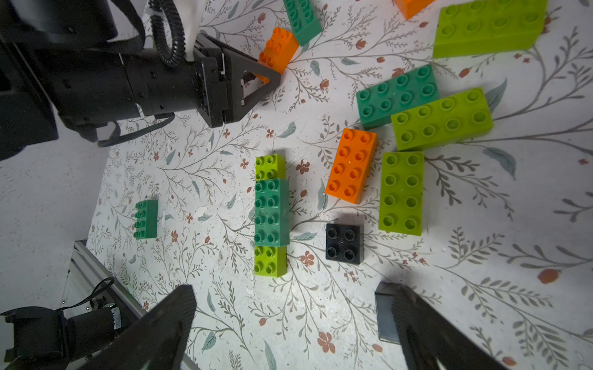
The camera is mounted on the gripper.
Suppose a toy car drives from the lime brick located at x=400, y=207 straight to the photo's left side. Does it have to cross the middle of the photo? yes
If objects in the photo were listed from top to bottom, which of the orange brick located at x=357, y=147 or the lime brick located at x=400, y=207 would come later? the lime brick
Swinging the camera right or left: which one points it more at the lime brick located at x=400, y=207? right
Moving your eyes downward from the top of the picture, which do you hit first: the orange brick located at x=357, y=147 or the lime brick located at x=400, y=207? the orange brick
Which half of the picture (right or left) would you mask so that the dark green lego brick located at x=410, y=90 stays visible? left
